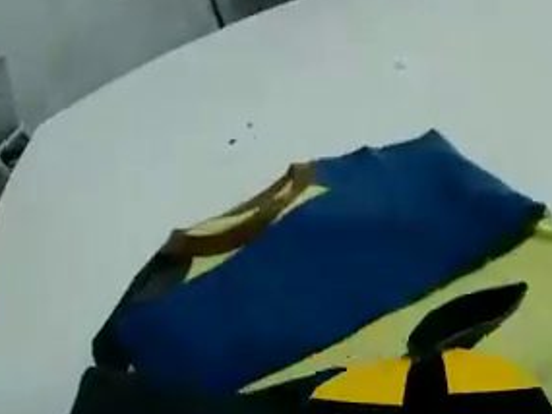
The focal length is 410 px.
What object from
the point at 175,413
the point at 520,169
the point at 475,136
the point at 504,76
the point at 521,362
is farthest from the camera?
the point at 504,76

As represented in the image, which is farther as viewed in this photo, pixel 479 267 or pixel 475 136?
pixel 475 136

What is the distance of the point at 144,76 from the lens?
33.84 inches

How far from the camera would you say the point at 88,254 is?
0.415m

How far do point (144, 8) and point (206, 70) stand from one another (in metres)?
1.976

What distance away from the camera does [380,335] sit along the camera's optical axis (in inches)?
9.00

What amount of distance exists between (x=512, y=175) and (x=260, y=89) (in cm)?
37.5

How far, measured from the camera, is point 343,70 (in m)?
0.521

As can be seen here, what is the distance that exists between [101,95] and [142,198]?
561mm

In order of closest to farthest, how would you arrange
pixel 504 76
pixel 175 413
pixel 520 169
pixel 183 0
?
pixel 175 413, pixel 520 169, pixel 504 76, pixel 183 0

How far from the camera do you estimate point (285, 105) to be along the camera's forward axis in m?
0.497

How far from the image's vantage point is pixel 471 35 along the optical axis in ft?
1.624

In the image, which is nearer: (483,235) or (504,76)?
(483,235)

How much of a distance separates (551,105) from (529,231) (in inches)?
6.90

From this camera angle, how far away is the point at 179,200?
0.422m

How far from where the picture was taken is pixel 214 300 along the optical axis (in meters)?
0.283

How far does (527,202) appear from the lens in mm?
227

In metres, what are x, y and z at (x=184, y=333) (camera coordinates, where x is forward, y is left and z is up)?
(0.268, 0.066, -0.084)

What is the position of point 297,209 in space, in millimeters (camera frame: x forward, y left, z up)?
(319, -16, -2)

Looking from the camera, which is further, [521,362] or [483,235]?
[483,235]

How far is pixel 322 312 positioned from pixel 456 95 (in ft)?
0.908

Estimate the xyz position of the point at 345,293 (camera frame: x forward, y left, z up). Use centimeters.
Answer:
(25.6, -4.2, -5.5)

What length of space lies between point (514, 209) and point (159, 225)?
318 millimetres
